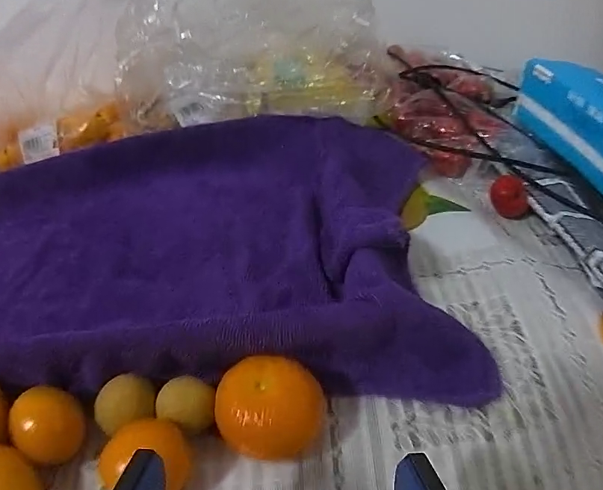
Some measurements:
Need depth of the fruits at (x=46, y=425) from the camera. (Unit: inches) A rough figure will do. ~6 inches
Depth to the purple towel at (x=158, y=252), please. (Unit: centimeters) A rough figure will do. ~26 centimeters
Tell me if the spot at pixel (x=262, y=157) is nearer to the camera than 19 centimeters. no
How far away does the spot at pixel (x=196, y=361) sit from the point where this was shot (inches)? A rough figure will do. ~7 inches
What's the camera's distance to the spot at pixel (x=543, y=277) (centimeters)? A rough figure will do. ~23 centimeters
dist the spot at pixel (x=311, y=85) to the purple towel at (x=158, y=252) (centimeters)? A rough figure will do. ~15 centimeters
